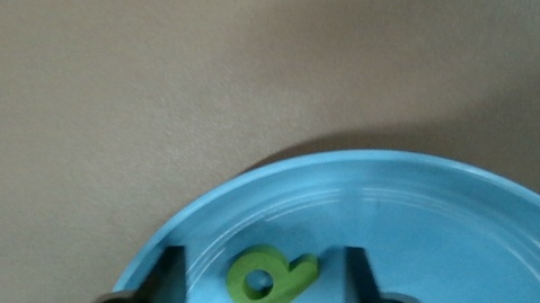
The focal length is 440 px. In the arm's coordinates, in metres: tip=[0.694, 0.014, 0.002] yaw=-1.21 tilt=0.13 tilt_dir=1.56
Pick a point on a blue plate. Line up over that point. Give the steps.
Blue plate: pixel (459, 238)
Spot straight below the gripper: (263, 283)
Gap right in the image ~ 0.072 m
Gap up in the image ~ 0.018 m
Image right, in the arm's axes = (cos(yaw), sin(yaw)) = (cos(-1.21), sin(-1.21)) = (0.353, -0.936)
Image up, in the arm's axes = (-sin(yaw), cos(yaw)) = (0.936, 0.353)
Move = gap right * image right + gap up * image up = 0.072 * (0.353, -0.936) + 0.018 * (0.936, 0.353) = (0.042, -0.061) m
New position = tip + move = (0.694, 0.014) + (0.042, -0.061) = (0.736, -0.047) m
Length of the move = sqrt(0.042**2 + (-0.061)**2) = 0.074 m
Lined up before moving (within 0.02 m)? 0.074 >= 0.02, so no
